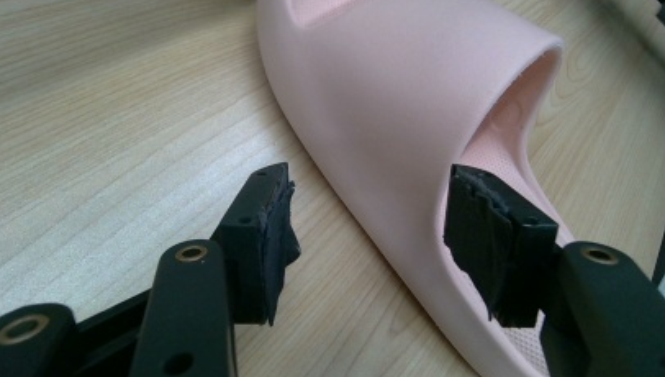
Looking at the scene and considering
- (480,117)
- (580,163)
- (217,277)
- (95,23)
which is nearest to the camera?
(217,277)

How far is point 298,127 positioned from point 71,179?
0.303 ft

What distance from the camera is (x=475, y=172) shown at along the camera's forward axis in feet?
0.316

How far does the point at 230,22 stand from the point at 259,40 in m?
0.024

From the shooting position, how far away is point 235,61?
17.7 cm

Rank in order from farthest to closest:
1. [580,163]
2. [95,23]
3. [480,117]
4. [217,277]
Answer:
[580,163] → [95,23] → [480,117] → [217,277]

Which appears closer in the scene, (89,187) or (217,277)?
(217,277)

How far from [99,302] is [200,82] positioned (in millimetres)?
101

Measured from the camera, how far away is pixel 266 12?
168 millimetres

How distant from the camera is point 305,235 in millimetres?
159

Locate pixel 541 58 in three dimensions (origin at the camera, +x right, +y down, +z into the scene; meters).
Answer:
(0.087, -0.054, 0.146)

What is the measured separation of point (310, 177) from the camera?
170mm

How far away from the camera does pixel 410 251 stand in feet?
0.495

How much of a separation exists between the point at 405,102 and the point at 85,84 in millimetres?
131

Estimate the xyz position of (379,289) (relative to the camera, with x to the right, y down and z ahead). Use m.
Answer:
(0.021, 0.046, 0.163)

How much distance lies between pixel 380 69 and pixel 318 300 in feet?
0.321

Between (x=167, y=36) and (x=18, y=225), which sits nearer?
(x=18, y=225)

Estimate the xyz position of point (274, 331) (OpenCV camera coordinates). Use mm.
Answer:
(-23, 57, 140)

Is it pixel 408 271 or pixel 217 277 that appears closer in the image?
pixel 217 277

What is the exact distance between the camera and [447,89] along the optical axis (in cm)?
12.5

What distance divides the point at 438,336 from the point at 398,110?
10.7 centimetres

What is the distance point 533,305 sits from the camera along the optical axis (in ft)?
0.254

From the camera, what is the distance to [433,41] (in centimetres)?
13.4
